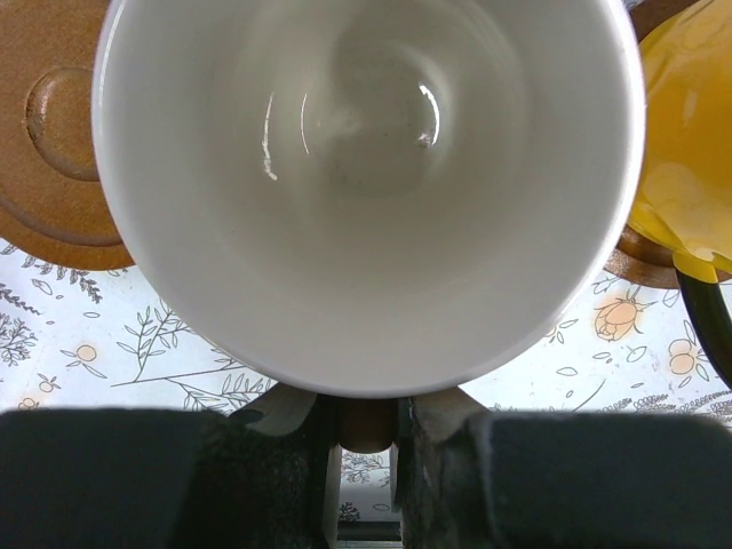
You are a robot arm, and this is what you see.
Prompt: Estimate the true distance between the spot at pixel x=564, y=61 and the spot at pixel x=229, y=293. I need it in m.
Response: 0.074

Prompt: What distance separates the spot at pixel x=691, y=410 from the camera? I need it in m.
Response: 0.202

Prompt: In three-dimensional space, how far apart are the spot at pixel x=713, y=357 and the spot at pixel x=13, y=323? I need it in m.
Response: 0.272

